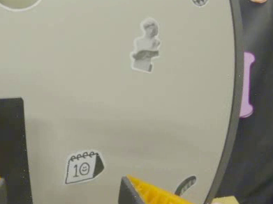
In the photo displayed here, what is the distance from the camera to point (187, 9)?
0.875ft

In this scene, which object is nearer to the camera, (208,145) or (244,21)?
(208,145)

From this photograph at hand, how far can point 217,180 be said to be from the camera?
39.1 centimetres

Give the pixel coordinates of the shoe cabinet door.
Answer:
[95,70]

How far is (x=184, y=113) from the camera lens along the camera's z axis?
29.7 centimetres

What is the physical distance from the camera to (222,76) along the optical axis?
327 millimetres

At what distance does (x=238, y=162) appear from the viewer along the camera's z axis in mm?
967

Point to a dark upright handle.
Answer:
[9,160]

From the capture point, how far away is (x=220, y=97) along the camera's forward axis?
0.333 metres

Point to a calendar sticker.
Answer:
(85, 167)

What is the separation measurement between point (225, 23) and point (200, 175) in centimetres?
27.9

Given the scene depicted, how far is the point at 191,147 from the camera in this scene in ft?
1.064

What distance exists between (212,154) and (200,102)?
11.7 cm

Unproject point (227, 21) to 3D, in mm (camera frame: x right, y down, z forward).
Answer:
(155, -137, 315)

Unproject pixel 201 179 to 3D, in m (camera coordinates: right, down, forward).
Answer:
(0.125, 0.152, 0.366)

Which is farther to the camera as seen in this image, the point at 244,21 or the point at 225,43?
the point at 244,21

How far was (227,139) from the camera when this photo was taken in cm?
36.9

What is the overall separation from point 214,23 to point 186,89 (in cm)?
12.3

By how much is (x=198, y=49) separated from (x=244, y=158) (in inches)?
35.39
